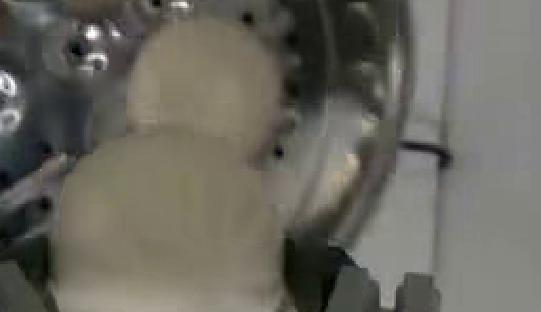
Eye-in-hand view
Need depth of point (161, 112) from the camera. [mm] 324
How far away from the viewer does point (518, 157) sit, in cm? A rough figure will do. 60
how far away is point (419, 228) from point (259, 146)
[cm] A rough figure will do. 26
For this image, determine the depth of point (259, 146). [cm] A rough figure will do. 34
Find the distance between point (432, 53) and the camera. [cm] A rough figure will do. 58
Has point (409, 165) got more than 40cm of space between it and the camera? yes
